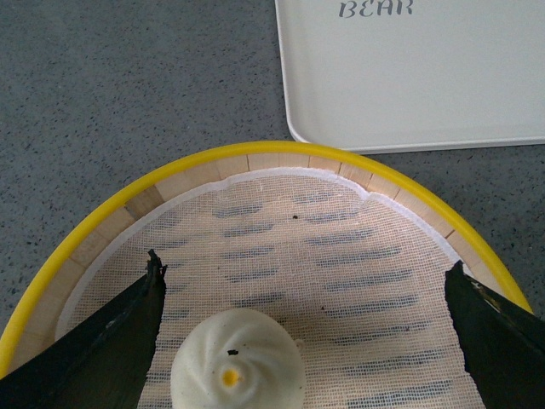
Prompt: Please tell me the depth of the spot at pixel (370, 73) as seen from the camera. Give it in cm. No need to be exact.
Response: 30 centimeters

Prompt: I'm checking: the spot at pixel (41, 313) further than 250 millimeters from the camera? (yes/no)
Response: no

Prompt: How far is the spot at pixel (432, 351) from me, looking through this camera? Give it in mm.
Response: 163 millimeters

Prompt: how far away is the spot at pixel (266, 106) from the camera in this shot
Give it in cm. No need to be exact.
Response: 27 centimeters

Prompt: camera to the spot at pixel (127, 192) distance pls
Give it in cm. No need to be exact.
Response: 17 centimeters

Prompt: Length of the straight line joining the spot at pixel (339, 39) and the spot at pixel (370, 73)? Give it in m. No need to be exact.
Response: 0.06 meters

